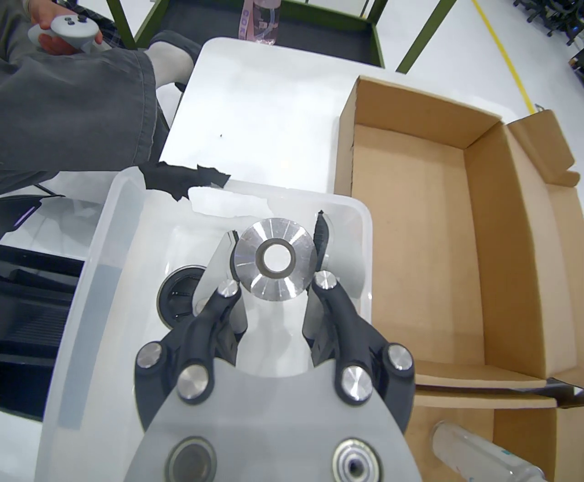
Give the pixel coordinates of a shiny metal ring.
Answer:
(276, 260)

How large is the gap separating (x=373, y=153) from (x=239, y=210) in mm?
215

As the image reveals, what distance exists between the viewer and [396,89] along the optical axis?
0.855 feet

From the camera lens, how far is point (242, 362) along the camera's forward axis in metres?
0.218

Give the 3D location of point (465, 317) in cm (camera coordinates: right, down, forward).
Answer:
(21.6, 10.3, 25.0)

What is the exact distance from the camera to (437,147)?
1.055ft

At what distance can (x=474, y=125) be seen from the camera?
0.935 feet

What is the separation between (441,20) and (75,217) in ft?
2.796

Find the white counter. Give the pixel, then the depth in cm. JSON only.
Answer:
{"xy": [255, 118], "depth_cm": 30.7}

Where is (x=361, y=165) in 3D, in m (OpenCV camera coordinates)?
(0.103, -0.091, 0.296)

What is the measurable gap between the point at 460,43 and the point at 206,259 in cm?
249.1

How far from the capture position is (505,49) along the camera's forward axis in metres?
1.680

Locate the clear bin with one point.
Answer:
(98, 237)

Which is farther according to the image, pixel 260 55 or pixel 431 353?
pixel 260 55

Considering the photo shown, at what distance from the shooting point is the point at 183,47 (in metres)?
0.428

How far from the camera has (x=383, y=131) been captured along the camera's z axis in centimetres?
31.8

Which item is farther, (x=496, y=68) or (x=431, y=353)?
(x=496, y=68)

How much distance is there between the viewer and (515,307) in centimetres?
22.0

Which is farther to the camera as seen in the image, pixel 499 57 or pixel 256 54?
pixel 499 57

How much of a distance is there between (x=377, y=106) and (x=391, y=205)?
0.135 metres
